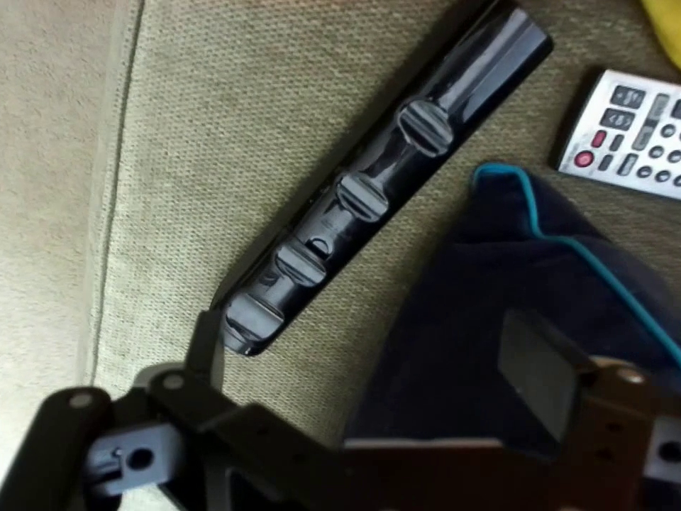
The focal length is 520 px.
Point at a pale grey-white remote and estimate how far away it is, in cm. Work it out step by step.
Location: (648, 139)
Edge pixels: (635, 190), (661, 81)
Size in pixels = √((661 − 635)² + (190 − 81)²) = 112 px
Physical size ≈ 5.2 cm
Distance from the camera = focal length × physical size / size in pixels = 520 × 5.2 / 112 = 24.1 cm
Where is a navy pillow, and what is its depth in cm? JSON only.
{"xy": [450, 341], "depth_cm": 23.3}
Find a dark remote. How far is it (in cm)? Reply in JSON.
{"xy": [381, 174], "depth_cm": 26.0}
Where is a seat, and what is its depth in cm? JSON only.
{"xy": [235, 106], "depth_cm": 27.6}
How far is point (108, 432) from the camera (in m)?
0.106
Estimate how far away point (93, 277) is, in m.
0.344
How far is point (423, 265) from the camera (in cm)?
30.3
